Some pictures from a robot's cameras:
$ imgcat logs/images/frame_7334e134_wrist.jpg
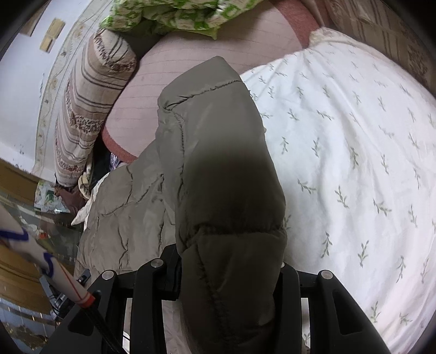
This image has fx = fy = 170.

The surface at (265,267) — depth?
approximately 2.6 inches
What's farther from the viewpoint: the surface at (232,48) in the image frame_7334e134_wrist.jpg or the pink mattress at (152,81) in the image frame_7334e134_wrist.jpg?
the pink mattress at (152,81) in the image frame_7334e134_wrist.jpg
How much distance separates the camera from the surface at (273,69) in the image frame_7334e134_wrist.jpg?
approximately 11.3 inches
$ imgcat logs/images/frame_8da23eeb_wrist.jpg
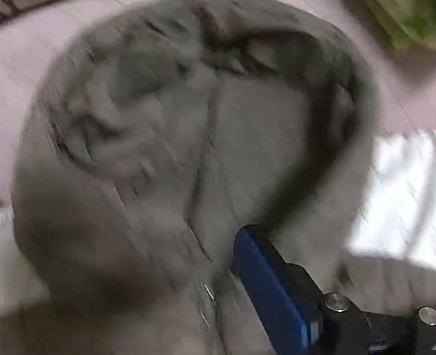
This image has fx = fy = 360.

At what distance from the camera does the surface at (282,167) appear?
approximately 11.1 inches
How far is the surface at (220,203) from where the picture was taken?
approximately 11.5 inches
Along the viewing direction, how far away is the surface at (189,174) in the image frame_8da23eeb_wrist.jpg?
approximately 11.2 inches
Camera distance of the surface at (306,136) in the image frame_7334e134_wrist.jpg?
approximately 7.8 inches
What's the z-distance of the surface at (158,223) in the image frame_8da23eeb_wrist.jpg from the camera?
approximately 10.4 inches
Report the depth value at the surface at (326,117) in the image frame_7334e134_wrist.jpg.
approximately 7.1 inches
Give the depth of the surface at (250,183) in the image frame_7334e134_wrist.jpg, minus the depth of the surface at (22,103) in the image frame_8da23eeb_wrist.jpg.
-7.3 inches
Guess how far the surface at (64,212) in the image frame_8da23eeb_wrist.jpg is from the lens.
approximately 7.7 inches
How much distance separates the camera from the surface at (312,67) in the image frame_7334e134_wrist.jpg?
approximately 8.7 inches
